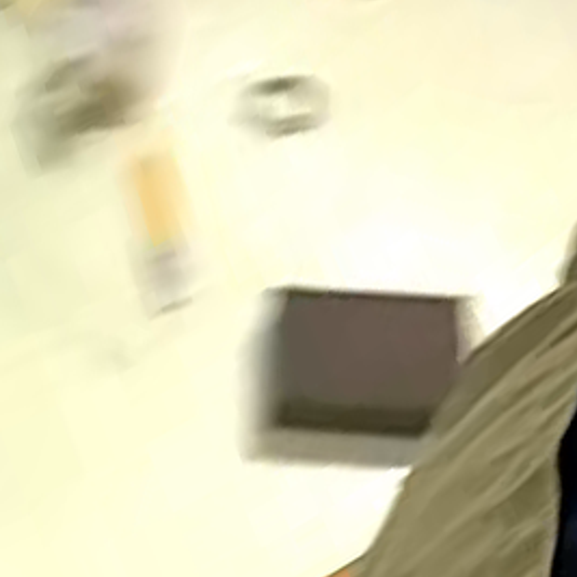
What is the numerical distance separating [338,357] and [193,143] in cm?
15.2

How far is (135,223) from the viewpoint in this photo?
713 mm

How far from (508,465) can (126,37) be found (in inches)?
21.18

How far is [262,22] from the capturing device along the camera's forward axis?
2.531ft

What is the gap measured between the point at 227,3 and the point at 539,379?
53.1 cm

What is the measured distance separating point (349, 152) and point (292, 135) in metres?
0.032

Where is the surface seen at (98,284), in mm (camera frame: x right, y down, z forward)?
(-96, -2, 699)

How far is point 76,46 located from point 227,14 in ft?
0.283

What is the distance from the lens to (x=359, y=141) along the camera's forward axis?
75.0 cm

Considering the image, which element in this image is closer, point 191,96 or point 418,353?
point 418,353

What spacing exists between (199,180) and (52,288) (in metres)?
0.095

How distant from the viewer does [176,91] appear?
742 mm

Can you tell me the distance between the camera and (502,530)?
9.45 inches

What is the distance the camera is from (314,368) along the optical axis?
2.125ft

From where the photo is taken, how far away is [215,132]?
733 mm

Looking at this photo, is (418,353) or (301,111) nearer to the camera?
(418,353)

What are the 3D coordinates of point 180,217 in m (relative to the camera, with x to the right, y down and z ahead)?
(-0.055, -0.036, 0.712)

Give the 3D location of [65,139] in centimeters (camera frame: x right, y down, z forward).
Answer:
(-11.6, -7.8, 72.7)

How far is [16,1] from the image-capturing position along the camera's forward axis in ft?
2.521

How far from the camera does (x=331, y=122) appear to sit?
747 mm
